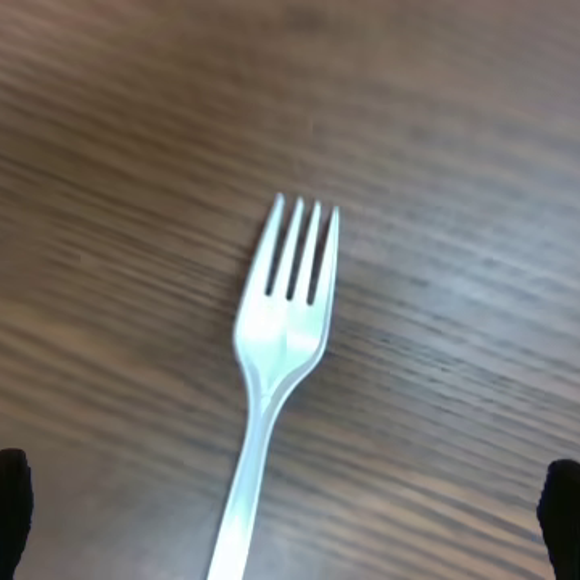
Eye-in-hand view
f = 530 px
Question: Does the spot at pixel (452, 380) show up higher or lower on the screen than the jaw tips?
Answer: higher

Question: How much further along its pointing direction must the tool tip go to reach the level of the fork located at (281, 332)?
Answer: 0.063 metres

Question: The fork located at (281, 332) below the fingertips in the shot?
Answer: no

